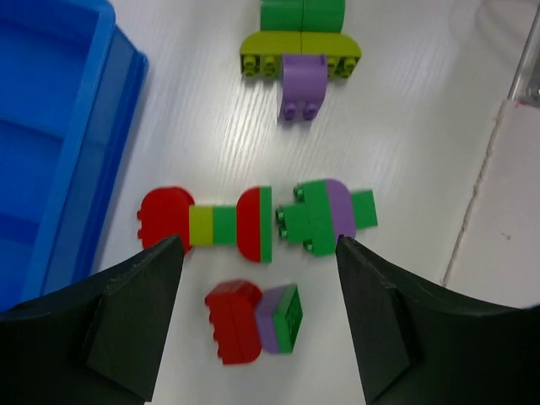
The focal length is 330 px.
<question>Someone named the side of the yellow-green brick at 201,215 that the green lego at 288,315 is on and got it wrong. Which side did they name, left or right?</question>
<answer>Left</answer>
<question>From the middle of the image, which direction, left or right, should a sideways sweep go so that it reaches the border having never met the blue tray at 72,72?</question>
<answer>Right</answer>
